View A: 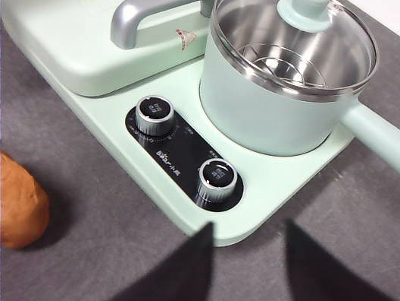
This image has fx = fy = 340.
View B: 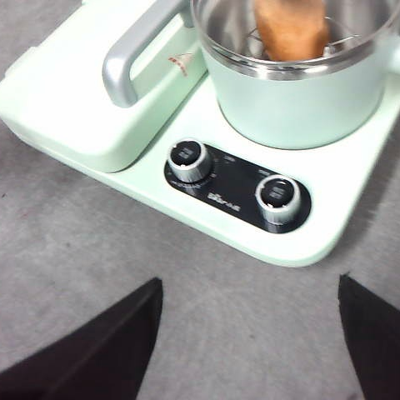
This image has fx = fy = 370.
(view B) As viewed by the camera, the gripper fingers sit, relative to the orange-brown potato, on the left.
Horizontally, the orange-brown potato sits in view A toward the left.
